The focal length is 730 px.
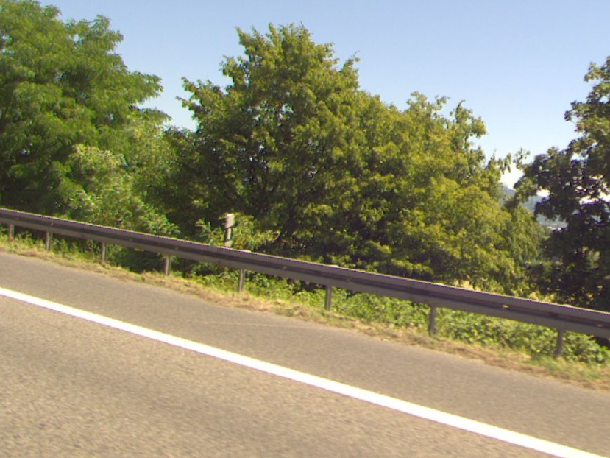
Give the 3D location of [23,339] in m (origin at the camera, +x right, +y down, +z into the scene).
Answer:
(-2.67, 1.03, 7.72)

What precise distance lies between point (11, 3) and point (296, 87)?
16.6 m

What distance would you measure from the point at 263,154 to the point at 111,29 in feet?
48.6

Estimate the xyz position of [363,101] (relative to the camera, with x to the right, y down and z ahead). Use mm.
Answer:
(1657, -3471, 20558)

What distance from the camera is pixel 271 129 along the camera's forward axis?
1853 cm

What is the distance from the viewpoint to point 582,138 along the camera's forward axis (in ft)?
51.6

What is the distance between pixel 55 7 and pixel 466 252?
19029 millimetres

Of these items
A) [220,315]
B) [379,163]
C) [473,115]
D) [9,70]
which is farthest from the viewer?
[9,70]

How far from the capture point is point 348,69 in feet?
66.4

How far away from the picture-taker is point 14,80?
29319 millimetres

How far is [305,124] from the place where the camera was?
18.9m

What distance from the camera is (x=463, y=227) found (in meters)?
18.7

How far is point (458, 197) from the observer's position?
17810 millimetres

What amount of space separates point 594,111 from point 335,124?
21.1 ft

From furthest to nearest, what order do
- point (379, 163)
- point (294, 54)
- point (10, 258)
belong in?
1. point (379, 163)
2. point (294, 54)
3. point (10, 258)

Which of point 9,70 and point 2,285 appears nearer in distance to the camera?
point 2,285

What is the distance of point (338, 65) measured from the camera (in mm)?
20763

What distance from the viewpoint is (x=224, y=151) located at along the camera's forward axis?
61.0ft

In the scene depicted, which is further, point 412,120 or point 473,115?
point 473,115

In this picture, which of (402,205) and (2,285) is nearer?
(2,285)

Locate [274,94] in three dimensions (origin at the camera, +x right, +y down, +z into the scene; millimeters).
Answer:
(-720, -3318, 19196)

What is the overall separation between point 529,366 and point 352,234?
36.4 feet

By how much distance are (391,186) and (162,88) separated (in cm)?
1843
